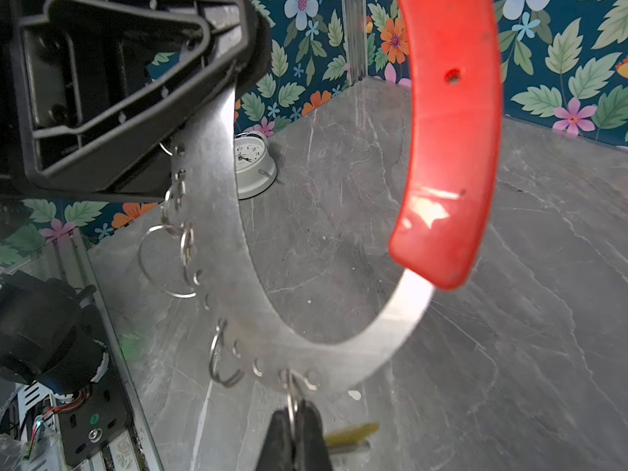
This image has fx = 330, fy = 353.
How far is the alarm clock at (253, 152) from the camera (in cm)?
63.9
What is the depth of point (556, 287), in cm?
37.1
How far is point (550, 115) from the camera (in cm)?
56.9
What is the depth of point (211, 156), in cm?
10.1
